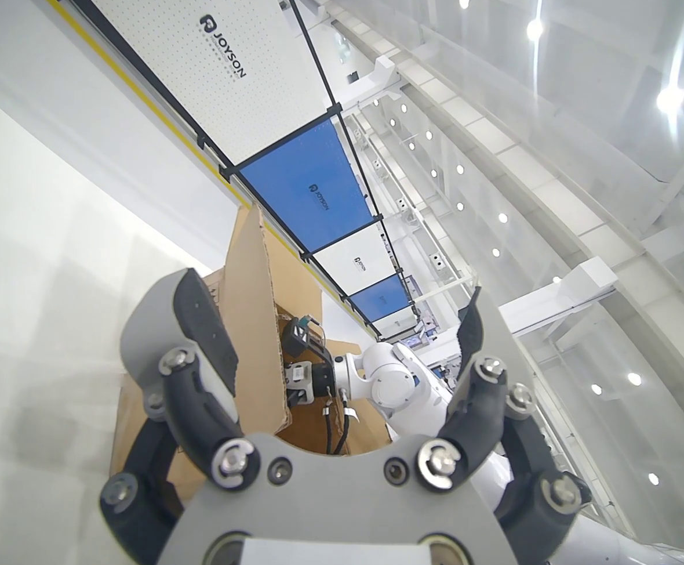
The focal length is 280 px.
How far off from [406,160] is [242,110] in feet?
32.271

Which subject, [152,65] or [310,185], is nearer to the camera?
[152,65]

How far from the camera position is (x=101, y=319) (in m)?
0.342

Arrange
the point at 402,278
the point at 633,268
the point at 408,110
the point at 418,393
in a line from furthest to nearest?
the point at 408,110, the point at 633,268, the point at 402,278, the point at 418,393

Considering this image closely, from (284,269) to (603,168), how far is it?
936.0cm

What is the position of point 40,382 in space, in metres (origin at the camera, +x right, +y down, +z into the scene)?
(-0.301, 0.100, 0.254)

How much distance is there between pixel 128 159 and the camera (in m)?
1.372

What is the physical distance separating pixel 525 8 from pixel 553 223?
5.645 m

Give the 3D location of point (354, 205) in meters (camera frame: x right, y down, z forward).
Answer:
(0.143, -0.868, 3.081)

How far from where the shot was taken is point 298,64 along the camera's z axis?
187.7cm

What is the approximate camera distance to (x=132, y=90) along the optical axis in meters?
1.596

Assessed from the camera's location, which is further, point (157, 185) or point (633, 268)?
point (633, 268)

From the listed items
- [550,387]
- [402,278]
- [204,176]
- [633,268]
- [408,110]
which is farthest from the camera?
[408,110]

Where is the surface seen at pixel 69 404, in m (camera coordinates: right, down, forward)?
(-0.287, 0.128, 0.272)

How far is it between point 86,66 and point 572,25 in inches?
369.90

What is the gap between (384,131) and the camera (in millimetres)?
10964

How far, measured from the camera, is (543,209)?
725.4 centimetres

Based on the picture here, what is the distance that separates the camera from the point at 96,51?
54.84 inches

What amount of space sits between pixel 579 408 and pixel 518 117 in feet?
28.583

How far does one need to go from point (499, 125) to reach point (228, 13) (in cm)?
929.0

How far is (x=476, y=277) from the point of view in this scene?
8.992m

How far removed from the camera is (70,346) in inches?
11.63

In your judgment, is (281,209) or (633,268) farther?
(633,268)
